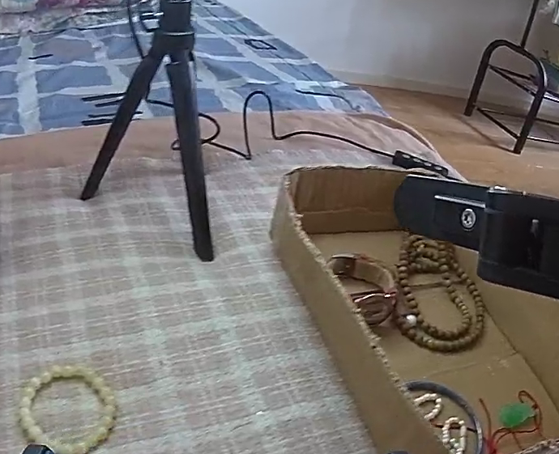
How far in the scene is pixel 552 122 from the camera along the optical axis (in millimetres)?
2354

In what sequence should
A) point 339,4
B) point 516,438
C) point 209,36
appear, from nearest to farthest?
point 516,438, point 209,36, point 339,4

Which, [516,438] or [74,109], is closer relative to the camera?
[516,438]

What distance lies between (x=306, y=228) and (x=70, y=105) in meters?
0.411

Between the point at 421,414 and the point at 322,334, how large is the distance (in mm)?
117

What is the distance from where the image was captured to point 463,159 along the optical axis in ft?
5.180

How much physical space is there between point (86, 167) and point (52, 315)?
0.679 ft

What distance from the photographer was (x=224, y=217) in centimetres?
43.7

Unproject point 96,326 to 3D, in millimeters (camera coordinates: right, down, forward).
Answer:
(-120, 63, 306)

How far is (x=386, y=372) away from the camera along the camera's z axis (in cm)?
24.5

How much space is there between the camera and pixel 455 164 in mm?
1532

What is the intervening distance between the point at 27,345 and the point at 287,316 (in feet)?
0.583

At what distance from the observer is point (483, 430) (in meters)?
0.287

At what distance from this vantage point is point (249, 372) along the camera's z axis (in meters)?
0.300

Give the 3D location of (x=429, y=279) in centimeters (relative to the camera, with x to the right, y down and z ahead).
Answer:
(12.6, 4.0, 40.5)

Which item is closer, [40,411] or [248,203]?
[40,411]

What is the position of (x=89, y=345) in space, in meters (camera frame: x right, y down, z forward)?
(-0.120, 0.073, 0.293)

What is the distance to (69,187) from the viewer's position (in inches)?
17.17

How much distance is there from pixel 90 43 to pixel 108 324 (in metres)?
0.791

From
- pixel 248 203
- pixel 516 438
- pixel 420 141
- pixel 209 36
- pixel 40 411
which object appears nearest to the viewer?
pixel 40 411

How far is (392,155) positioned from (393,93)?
4.995ft

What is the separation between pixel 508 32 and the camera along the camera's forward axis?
2.101 m

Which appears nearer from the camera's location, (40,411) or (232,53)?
(40,411)
